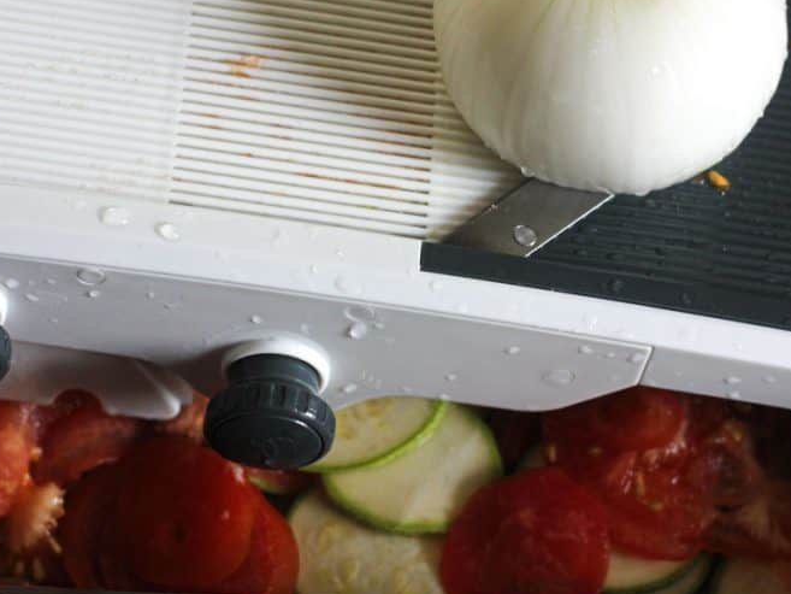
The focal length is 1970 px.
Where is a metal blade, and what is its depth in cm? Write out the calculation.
Position in the image: (527, 218)
Edges: (444, 241), (609, 194)
Size in the image = √((609 − 444)² + (241 − 194)²) = 172 px
Actual size ≈ 4.2 cm
Distance = focal length × actual size ÷ size in the image = 1970 × 4.2 ÷ 172 = 48.1 cm
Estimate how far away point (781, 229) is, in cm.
49.9
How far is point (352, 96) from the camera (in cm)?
49.3
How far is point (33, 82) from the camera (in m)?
0.481
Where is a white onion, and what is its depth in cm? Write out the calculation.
Position in the image: (611, 29)
Edges: (434, 18), (786, 39)
Size in the image = √((786 − 434)² + (39 − 18)²) = 353 px
Actual size ≈ 8.3 cm
Distance = focal length × actual size ÷ size in the image = 1970 × 8.3 ÷ 353 = 46.3 cm
